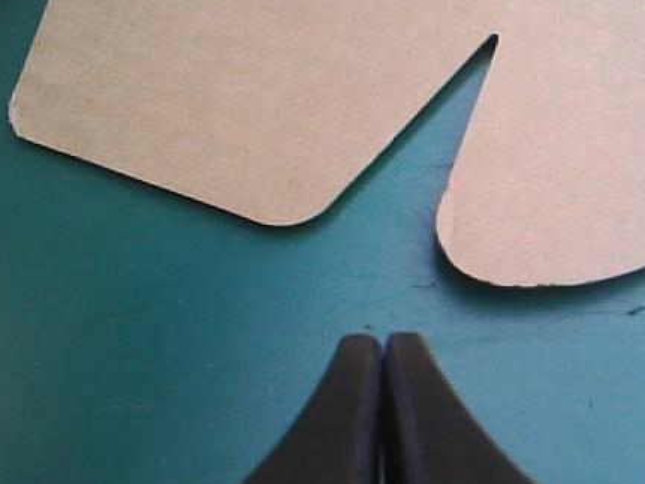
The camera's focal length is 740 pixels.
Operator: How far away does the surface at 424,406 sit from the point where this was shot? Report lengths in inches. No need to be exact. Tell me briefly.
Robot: 4 in from the camera.
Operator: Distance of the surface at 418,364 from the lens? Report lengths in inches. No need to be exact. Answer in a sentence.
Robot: That's 4 in.
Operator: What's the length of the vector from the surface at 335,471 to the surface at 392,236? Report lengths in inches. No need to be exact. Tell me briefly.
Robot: ~6 in
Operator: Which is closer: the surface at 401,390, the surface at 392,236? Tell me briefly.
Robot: Going with the surface at 401,390.
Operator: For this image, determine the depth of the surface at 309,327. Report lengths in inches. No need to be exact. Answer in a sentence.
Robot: It's about 9 in away.
